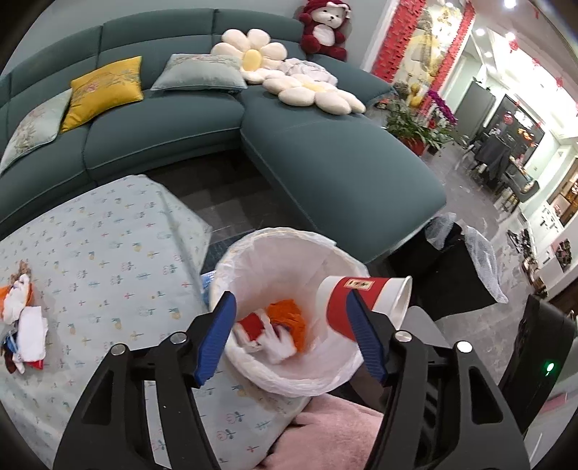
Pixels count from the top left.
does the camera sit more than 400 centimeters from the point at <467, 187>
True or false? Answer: False
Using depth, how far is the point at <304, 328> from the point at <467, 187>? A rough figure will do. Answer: About 325 centimeters
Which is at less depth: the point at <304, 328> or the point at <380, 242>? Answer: The point at <304, 328>
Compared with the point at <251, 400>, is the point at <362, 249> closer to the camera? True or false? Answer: False
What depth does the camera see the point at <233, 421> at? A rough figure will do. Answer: About 20 centimeters
